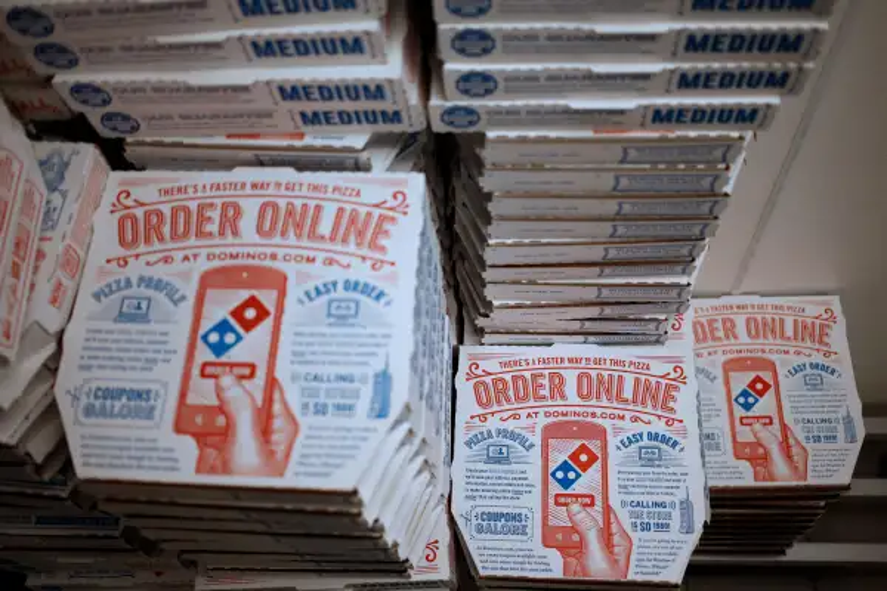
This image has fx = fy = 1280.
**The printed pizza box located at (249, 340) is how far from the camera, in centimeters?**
115 centimeters

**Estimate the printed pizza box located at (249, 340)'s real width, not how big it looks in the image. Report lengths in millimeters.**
347 millimeters

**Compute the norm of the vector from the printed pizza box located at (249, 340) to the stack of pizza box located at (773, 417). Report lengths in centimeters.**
76 centimeters

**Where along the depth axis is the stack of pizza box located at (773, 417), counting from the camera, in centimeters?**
162 centimeters

